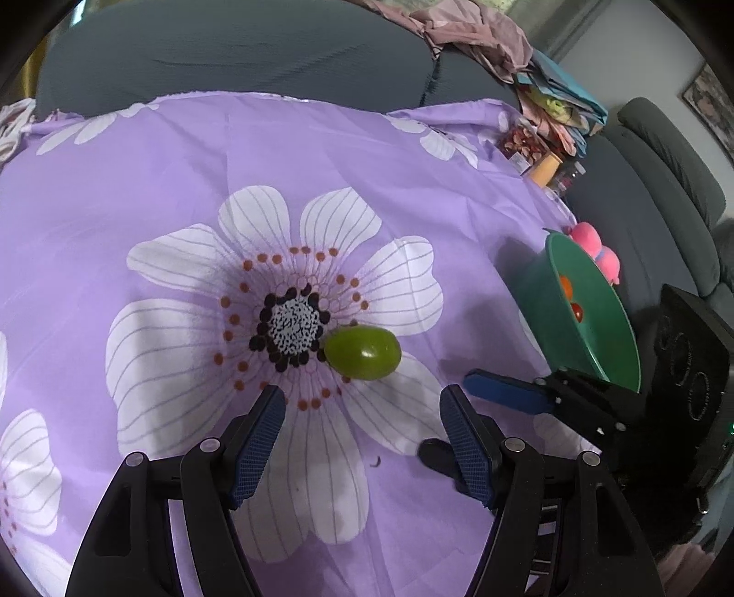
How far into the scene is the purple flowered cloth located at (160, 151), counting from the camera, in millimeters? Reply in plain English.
That's 182 millimeters.

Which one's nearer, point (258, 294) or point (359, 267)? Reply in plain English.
Point (258, 294) sits closer.

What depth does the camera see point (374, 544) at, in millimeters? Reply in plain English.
124 millimeters from the camera.

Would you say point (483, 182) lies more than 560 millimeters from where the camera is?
No.

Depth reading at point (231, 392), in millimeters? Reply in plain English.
Looks like 138 millimeters.

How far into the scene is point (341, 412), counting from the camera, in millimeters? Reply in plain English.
Close to 162 millimeters.

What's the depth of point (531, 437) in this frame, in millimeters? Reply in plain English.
Around 186 millimeters.

